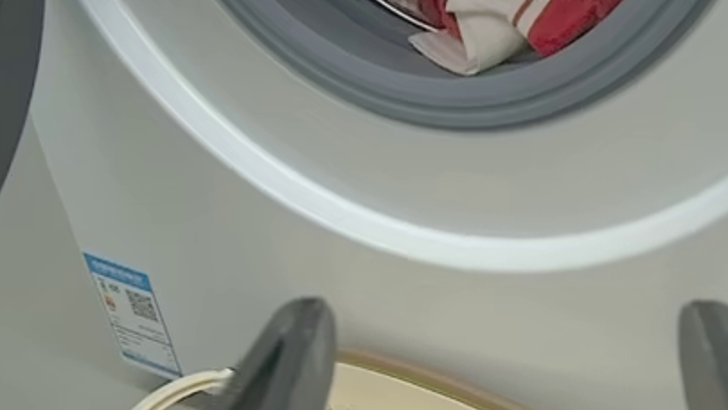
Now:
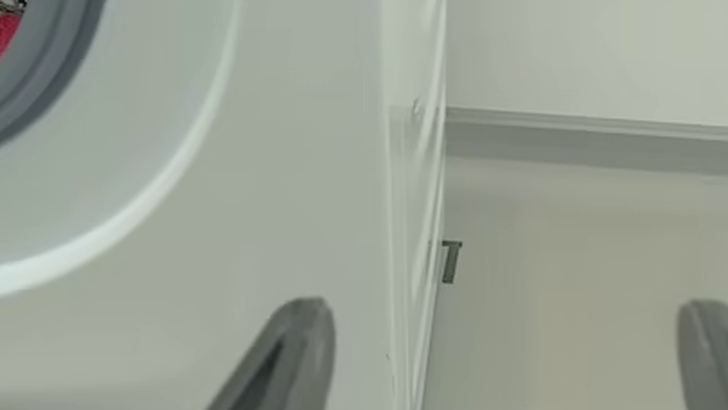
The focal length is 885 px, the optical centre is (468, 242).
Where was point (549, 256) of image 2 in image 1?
out of view
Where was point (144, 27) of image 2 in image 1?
out of view
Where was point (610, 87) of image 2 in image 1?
out of view
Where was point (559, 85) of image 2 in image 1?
out of view
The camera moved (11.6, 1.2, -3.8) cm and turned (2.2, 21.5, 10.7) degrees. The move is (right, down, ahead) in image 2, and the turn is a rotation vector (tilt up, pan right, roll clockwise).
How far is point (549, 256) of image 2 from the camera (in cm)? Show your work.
Match in image 1: out of view, so can't triangulate
Estimated depth ≈ 93.4 cm
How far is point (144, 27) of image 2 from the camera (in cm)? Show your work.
Match in image 1: out of view, so can't triangulate
Estimated depth ≈ 40.3 cm
